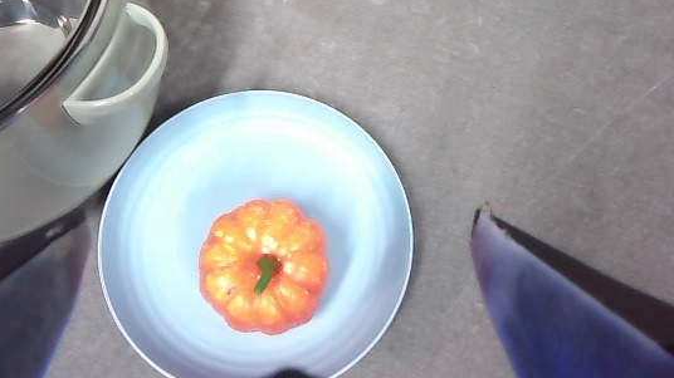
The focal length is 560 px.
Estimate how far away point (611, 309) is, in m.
0.09
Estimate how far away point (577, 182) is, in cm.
39.3
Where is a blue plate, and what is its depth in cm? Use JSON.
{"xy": [184, 178], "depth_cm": 39.9}
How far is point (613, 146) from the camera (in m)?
0.40
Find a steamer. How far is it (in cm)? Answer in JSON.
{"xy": [59, 153], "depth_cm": 31.8}
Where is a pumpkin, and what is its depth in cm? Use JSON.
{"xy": [263, 265], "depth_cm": 31.9}
